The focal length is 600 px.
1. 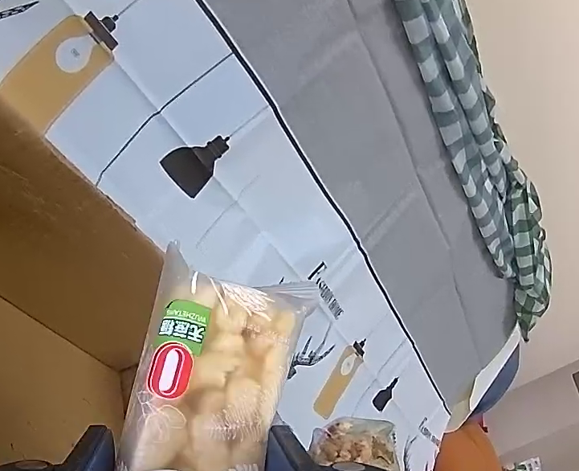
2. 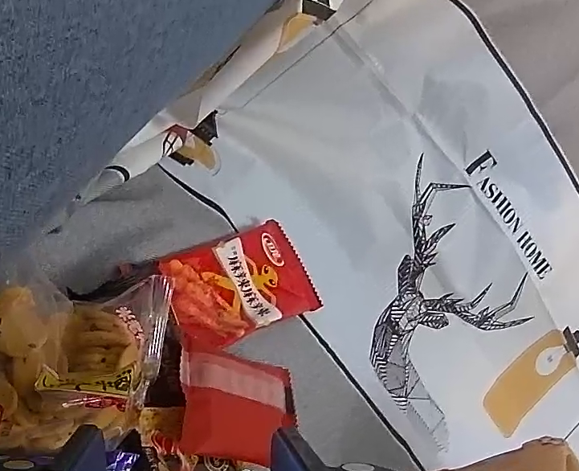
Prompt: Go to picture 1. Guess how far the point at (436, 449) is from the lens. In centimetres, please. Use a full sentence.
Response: In camera coordinates, the point at (436, 449) has a depth of 124.8 cm.

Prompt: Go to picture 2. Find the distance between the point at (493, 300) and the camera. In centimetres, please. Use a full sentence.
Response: The z-distance from the camera to the point at (493, 300) is 51.7 cm.

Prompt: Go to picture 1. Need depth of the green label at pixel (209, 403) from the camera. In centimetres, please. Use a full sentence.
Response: The green label at pixel (209, 403) is at a depth of 14.2 cm.

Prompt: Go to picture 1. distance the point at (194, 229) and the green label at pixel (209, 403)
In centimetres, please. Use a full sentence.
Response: The direct distance between the point at (194, 229) and the green label at pixel (209, 403) works out to 46.7 cm.

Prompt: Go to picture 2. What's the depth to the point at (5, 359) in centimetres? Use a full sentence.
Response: The distance from the camera to the point at (5, 359) is 17.7 cm.

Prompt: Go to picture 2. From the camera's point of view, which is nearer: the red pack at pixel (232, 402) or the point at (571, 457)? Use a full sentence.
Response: Depth-wise, of the red pack at pixel (232, 402) and the point at (571, 457), the nearer is the red pack at pixel (232, 402).

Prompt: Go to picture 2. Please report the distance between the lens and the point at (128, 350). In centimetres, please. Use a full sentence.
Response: The point at (128, 350) has a depth from the camera of 20.6 cm.

